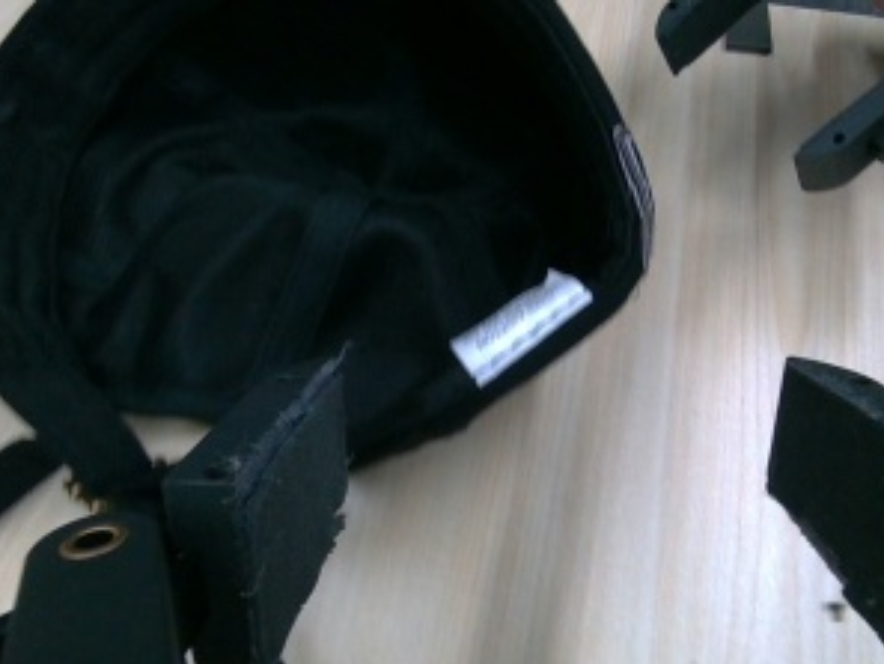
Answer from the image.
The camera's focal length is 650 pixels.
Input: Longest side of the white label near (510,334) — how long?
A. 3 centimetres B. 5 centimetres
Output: A
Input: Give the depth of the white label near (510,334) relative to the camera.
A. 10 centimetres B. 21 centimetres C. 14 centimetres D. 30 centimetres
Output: C
